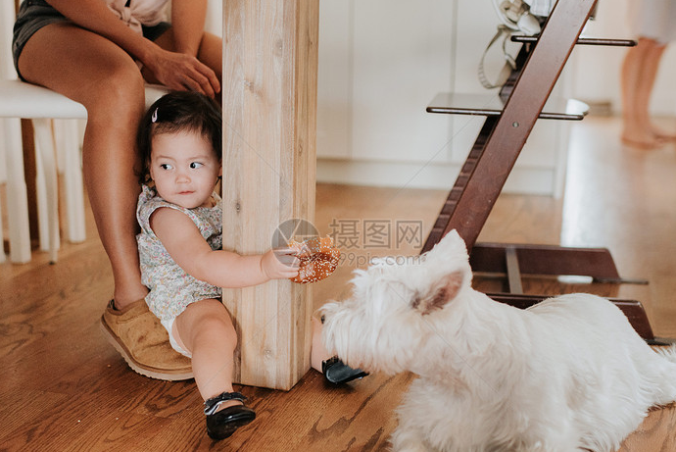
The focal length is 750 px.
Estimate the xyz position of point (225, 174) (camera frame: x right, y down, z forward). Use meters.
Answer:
(-0.18, -0.08, 1.22)

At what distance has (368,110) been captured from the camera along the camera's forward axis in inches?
123

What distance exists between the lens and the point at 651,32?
4122 mm

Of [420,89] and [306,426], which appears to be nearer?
[306,426]

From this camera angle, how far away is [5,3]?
6.28ft

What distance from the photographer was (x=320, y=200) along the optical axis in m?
2.82

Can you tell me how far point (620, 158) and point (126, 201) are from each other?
10.6 feet

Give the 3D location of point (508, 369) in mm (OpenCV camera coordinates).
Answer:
(215, 180, 940)

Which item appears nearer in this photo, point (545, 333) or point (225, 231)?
point (545, 333)

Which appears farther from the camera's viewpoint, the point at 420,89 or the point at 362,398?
the point at 420,89

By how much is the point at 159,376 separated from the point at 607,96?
19.4 ft

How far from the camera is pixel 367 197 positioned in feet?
9.56

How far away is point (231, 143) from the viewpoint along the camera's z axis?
1199mm

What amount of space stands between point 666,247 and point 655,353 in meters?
1.12

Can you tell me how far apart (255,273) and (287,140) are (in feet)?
0.70

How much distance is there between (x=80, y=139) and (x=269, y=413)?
240 centimetres

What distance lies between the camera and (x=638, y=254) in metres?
2.18

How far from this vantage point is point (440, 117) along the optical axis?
3.05 meters

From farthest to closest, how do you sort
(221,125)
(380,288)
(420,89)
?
(420,89) → (221,125) → (380,288)

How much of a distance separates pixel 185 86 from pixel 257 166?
0.38 m

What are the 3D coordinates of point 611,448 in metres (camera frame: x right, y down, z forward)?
(0.38, 0.31, 1.04)

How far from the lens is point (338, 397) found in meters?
1.23

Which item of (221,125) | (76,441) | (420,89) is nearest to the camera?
(76,441)
